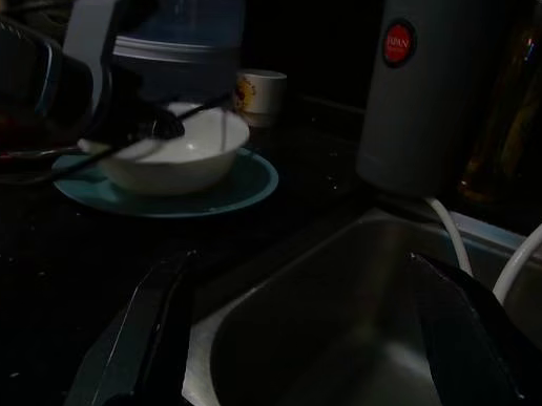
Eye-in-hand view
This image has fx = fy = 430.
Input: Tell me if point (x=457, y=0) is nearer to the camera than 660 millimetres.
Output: yes
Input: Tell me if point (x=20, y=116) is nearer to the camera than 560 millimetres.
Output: yes
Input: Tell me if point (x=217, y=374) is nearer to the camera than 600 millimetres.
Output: yes
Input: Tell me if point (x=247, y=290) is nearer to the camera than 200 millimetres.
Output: no
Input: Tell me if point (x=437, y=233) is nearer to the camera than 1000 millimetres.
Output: yes
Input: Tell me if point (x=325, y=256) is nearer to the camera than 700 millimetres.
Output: yes
